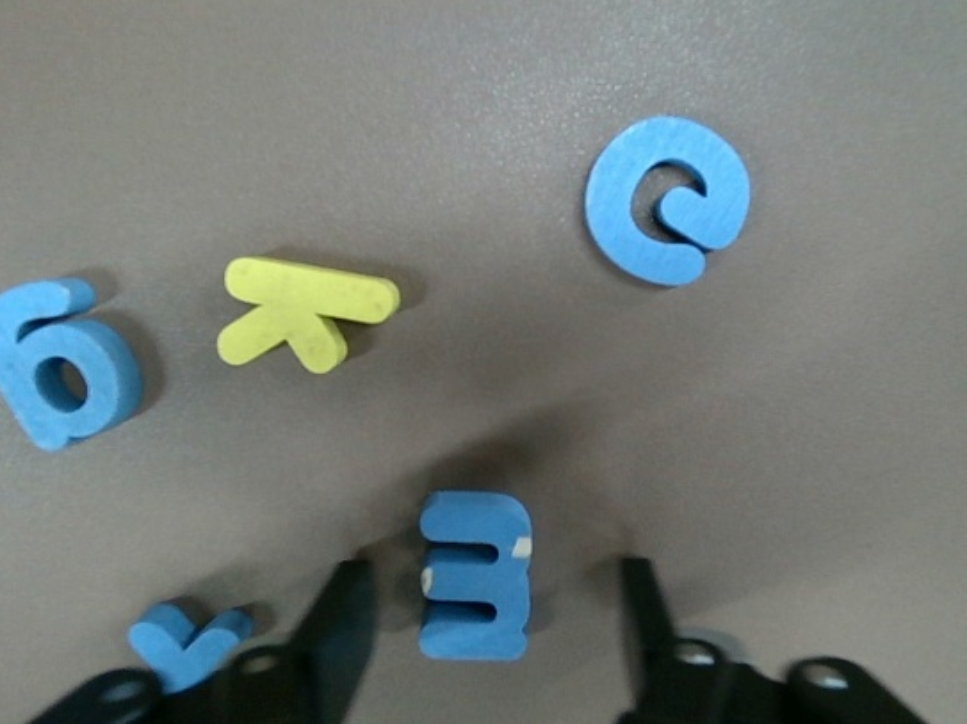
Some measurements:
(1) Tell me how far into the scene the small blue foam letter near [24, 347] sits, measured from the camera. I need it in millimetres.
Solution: 137
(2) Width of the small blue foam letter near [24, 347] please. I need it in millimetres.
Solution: 25
